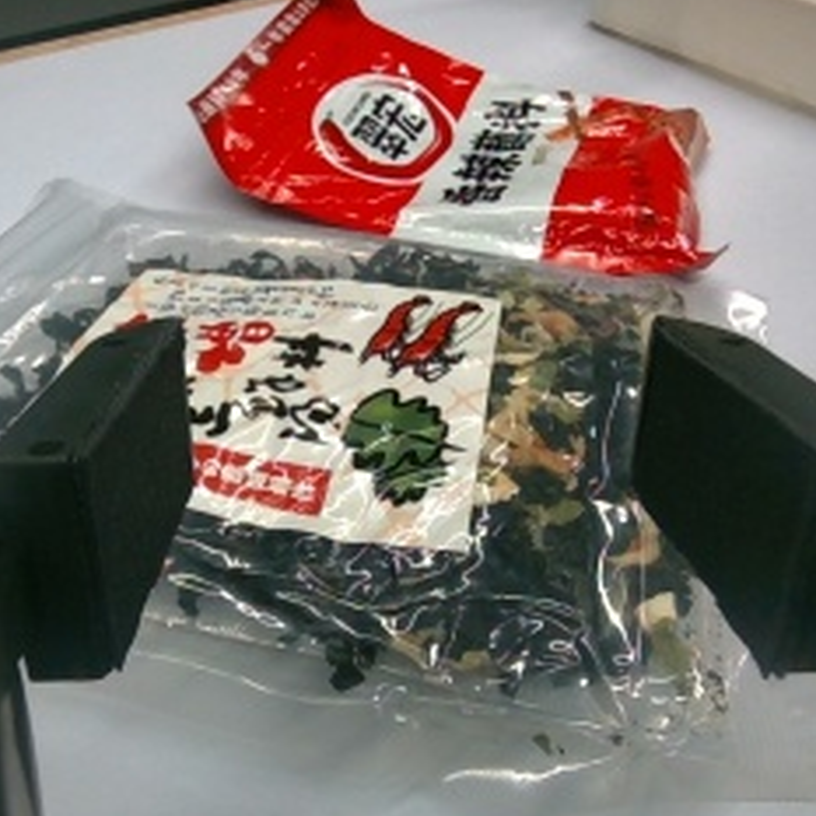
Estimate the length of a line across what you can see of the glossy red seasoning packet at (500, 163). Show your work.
True size: about 20.7 cm
Edge pixels: (233, 67), (694, 234)
Size in pixels = sqrt((694 - 233)^2 + (234 - 67)^2) = 490 px
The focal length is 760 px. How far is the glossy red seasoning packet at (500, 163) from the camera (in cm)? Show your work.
Distance from the camera = focal length * true size / size in pixels = 760 * 20.7 / 490 = 32.1 cm
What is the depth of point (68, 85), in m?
0.403
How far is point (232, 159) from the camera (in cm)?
30.8
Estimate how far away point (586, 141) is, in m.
0.342
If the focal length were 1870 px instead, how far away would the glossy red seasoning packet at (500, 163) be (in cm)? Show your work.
Distance from the camera = focal length * true size / size in pixels = 1870 * 20.7 / 490 = 79.0 cm
